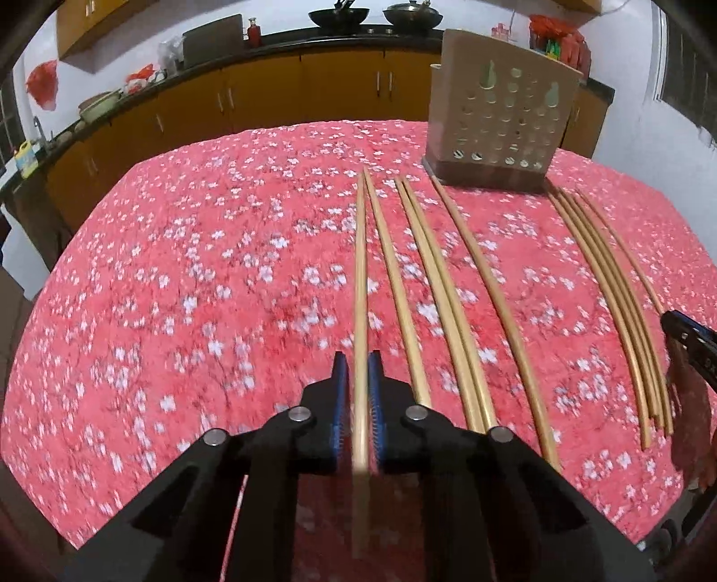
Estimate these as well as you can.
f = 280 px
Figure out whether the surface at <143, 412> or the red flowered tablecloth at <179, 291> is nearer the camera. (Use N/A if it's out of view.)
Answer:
Going with the surface at <143, 412>.
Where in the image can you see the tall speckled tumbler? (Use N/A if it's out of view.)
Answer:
N/A
